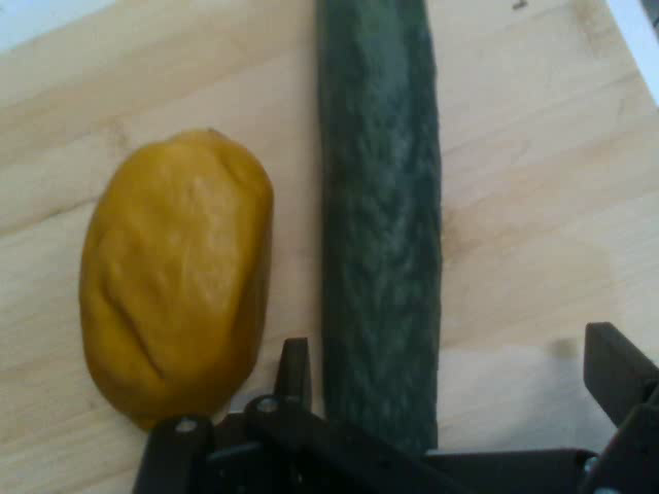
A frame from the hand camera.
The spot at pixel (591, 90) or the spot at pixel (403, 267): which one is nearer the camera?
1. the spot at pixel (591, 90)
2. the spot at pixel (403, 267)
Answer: 2
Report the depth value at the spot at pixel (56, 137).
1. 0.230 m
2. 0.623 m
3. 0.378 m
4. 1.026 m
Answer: 1
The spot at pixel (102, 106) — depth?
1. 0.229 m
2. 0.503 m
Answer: 1
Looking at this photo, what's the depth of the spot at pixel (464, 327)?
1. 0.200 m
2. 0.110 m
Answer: 1
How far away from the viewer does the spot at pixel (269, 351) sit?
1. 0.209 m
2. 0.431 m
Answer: 1
